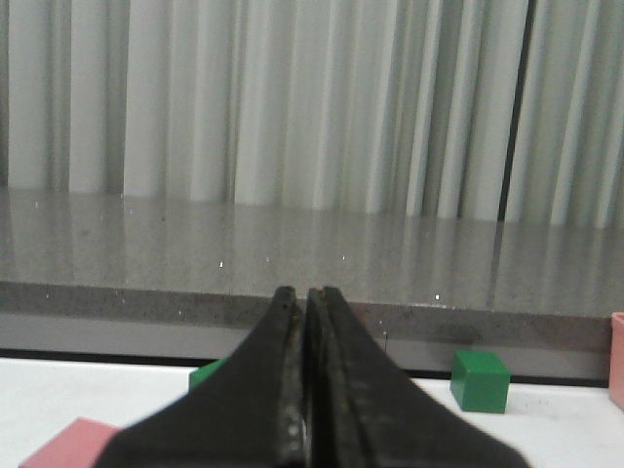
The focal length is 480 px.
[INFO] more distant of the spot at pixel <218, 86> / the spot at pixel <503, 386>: The spot at pixel <218, 86>
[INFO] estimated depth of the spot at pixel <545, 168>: 1.215 metres
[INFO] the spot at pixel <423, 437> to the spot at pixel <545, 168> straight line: 1.298 metres
